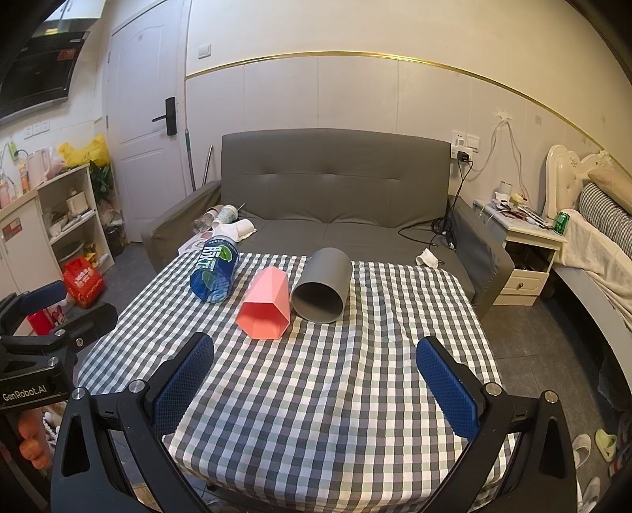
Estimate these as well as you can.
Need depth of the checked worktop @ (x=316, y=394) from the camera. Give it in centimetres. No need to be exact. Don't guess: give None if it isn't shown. 23
